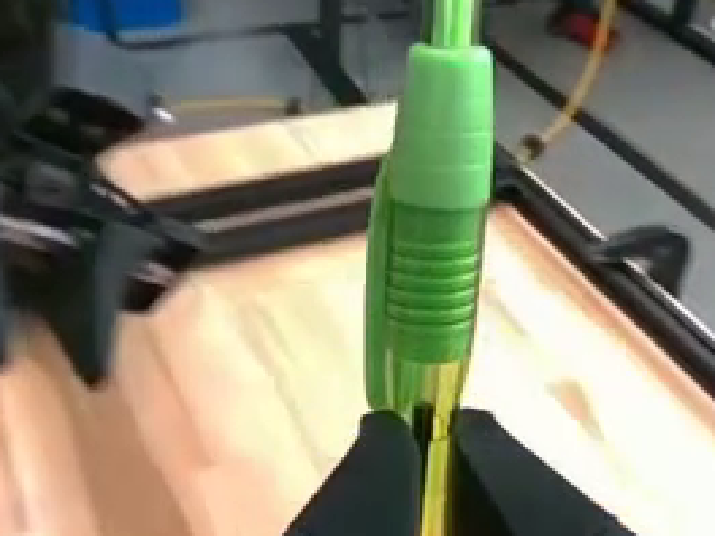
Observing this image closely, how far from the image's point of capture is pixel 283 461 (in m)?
0.491

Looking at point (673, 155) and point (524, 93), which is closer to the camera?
point (673, 155)

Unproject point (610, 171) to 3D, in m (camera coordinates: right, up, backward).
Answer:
(0.742, 0.280, -2.605)

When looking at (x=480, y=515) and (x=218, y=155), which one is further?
(x=218, y=155)

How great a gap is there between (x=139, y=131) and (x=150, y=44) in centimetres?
262.8

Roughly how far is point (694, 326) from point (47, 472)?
41.7cm

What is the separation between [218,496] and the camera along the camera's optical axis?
468mm

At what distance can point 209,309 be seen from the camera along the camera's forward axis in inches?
23.24

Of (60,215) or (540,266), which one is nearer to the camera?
(60,215)

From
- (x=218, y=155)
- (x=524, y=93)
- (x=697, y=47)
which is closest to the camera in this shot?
(x=218, y=155)

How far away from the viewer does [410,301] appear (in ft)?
0.324

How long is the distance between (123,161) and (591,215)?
1876 millimetres

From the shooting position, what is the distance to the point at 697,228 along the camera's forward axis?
2412 millimetres

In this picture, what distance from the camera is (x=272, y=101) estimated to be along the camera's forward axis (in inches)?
102.87

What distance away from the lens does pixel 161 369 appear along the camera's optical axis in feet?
1.777

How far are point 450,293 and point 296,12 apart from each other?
3.164 meters

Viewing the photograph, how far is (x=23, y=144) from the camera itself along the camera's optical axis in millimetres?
371

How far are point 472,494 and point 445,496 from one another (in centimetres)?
1.0

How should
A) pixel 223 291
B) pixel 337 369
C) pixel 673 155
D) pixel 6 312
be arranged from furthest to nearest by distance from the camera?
pixel 673 155
pixel 223 291
pixel 337 369
pixel 6 312

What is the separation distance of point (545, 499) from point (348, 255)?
57.6 centimetres

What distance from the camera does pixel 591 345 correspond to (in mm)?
587

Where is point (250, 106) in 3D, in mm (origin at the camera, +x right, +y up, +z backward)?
(-311, 465, -2563)

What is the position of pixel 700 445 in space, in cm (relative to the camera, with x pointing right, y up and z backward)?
(20.3, -10.6, -52.1)
